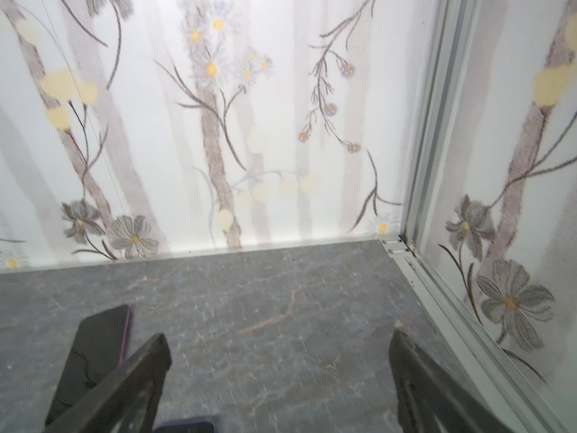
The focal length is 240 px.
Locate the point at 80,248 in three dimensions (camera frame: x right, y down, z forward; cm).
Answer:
(-46.1, 6.5, 52.2)

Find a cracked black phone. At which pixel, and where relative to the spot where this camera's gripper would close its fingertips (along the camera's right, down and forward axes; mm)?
(93,348), offset (-265, 124, 236)

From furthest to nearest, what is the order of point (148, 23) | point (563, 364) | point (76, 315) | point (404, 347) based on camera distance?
point (76, 315) > point (148, 23) > point (563, 364) > point (404, 347)

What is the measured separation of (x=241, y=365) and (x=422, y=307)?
268 millimetres

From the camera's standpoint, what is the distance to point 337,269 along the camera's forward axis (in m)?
0.448

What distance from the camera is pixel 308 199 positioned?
0.514 m

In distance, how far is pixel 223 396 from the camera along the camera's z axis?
0.287 metres

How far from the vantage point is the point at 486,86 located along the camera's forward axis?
0.341 metres

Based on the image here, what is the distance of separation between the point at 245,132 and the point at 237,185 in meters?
0.101

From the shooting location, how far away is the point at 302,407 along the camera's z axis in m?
0.276

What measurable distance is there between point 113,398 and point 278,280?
372mm

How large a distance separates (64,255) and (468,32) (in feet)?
2.773

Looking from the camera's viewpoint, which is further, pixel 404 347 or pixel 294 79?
pixel 294 79

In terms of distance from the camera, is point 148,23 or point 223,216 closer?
point 148,23

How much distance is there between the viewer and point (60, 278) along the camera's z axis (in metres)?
0.464

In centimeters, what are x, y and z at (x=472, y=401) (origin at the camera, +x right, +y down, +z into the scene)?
(4.7, 4.5, 6.8)

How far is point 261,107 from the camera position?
1.412 ft

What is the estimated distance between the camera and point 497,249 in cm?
35.4
